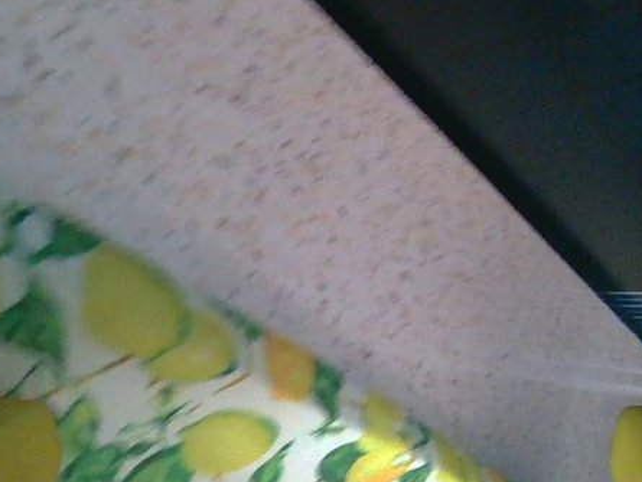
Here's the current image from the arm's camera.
I'd like the distance from the camera to the surface at 129,237. A rough figure will do. Write numbers in words.
thirteen centimetres
How far is the surface at 370,62 from me, looking through this camera? A rough figure will do. Write numbers in words.
twenty centimetres
I'm checking: the surface at 104,478 further than 20 centimetres from the camera?
no
In this image, which is closer: the surface at 502,351 or the surface at 41,62?
the surface at 41,62
quick check: the surface at 28,65 or the surface at 592,423 closer to cam?
the surface at 28,65
